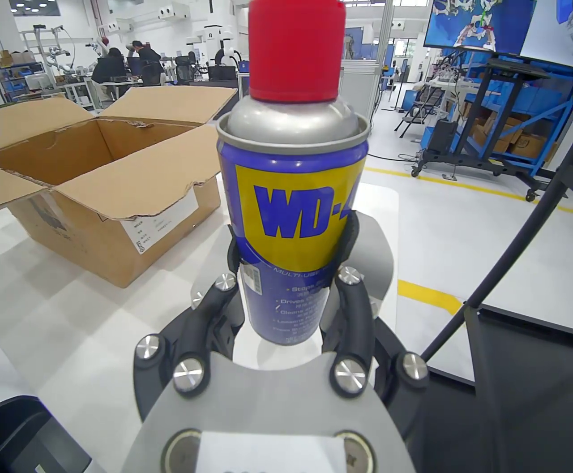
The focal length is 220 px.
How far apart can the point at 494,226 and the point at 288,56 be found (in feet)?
6.75

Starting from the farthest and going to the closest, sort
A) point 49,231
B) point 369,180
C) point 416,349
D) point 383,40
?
1. point 383,40
2. point 369,180
3. point 416,349
4. point 49,231

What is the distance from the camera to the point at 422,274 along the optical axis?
111.1 centimetres

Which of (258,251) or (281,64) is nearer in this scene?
(281,64)

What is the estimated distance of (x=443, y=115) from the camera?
2333mm

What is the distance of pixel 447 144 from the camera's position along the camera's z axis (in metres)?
2.01

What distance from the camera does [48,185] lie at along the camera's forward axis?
0.20 metres

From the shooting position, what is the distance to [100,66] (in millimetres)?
3551

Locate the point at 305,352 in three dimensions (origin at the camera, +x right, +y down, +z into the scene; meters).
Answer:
(0.030, 0.136, 0.231)

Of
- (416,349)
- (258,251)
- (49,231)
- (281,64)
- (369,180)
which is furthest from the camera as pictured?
(369,180)

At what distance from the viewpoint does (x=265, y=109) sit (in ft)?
0.23

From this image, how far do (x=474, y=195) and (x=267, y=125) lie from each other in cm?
242.1

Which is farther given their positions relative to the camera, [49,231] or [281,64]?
[49,231]

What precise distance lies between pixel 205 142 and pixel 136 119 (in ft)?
0.76

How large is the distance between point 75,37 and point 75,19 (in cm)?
45.1

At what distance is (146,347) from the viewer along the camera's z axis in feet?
0.23

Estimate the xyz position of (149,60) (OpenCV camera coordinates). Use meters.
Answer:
(-2.403, -3.146, 3.784)

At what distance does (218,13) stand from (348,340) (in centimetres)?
655.4

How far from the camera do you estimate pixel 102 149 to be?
47.4 centimetres

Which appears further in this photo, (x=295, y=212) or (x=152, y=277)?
(x=152, y=277)

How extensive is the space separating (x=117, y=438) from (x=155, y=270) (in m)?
0.20

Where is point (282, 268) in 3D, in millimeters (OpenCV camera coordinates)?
(2, 19, 102)

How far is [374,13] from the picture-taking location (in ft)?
9.94
